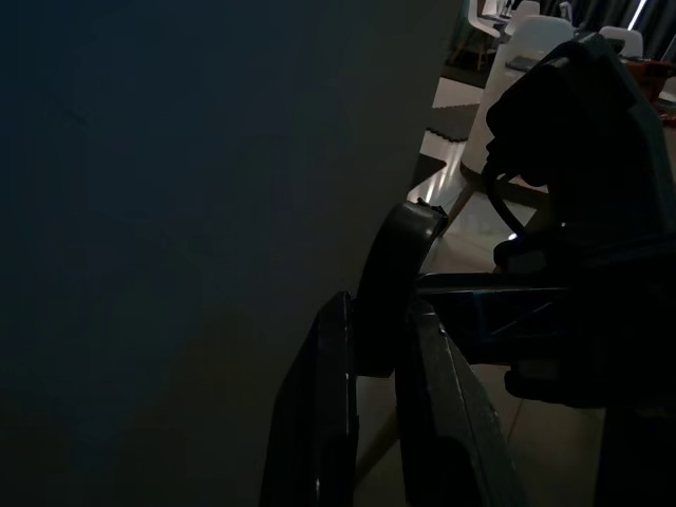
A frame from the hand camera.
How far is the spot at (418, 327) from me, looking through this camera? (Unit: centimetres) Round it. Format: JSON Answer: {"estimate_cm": 9}
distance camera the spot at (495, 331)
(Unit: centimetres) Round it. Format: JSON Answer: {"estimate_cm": 12}
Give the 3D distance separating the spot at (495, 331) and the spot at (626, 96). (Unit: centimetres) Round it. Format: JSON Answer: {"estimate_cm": 9}
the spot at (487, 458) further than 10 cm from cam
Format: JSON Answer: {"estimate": false}
